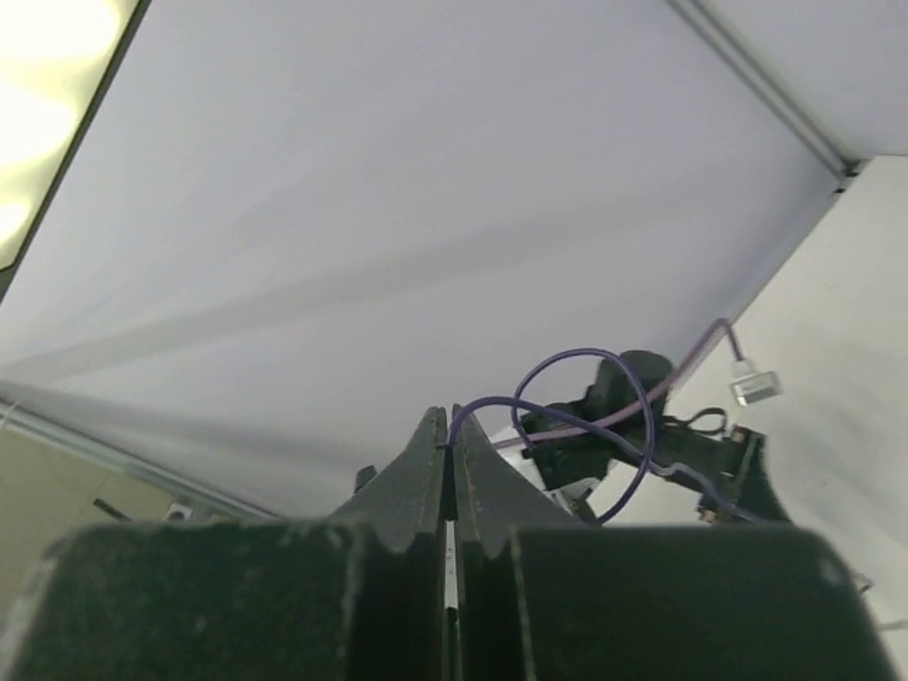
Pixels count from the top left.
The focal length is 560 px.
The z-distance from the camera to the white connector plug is 53.6 cm.
